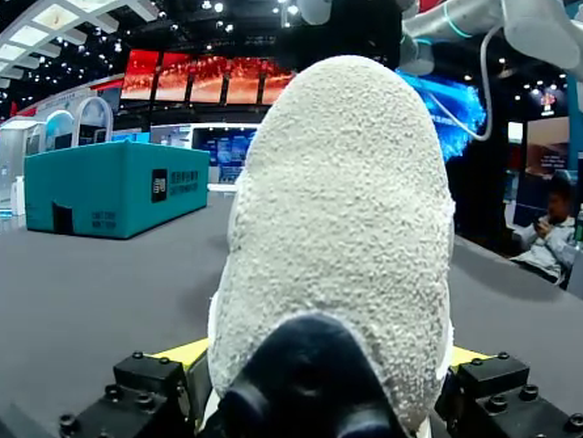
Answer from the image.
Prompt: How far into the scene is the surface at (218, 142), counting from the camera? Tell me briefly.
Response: Estimated at 215.2 in.

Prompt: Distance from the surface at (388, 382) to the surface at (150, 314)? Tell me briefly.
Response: About 7.1 in.

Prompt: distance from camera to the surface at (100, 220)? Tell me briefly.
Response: 13.8 in, roughly.

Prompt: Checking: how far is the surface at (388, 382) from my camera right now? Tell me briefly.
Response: 1.8 in or so.

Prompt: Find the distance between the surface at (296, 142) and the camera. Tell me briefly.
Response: That's 2.6 in.

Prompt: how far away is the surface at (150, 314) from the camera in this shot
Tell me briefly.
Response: Roughly 6.9 in.

